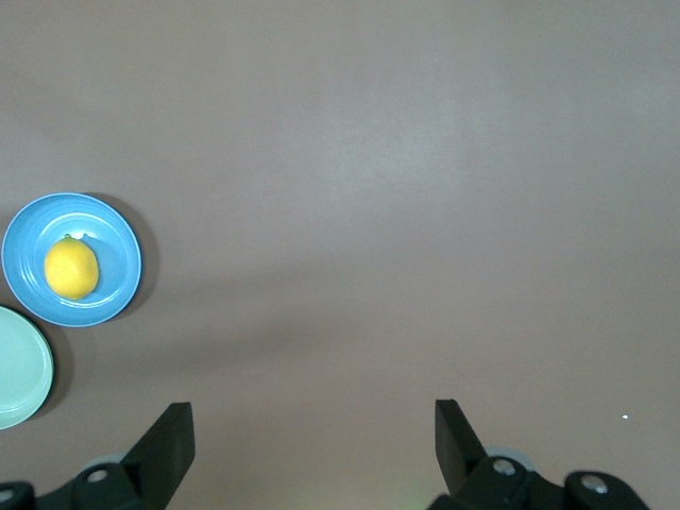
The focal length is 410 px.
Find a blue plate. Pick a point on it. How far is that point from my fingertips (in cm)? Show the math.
Where the fingertips would meet: pixel (315, 406), depth ≈ 16.4 cm
Blue plate: pixel (57, 215), depth ≈ 59.4 cm
Ahead = object depth - fingertip depth = 59.4 - 16.4 = 43.0 cm
Right of the fingertips ≈ -40.4 cm
Down from the fingertips ≈ -12.0 cm
Total distance = √(ahead² + right² + down²) = √(43.0² + (-40.4)² + (-12.0)²) = 60.2 cm
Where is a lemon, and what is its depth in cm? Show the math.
Pixel: (71, 268)
Edge pixels: (50, 248), (91, 289)
Apparent size = √((91 - 50)² + (289 - 248)²) = 58 px
Actual size ≈ 7.6 cm
Depth = focal length · actual size / apparent size = 410 · 7.6 / 58 = 53.7 cm
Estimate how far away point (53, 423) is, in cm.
64.4
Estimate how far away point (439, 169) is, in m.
0.61
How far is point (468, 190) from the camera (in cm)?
61.9
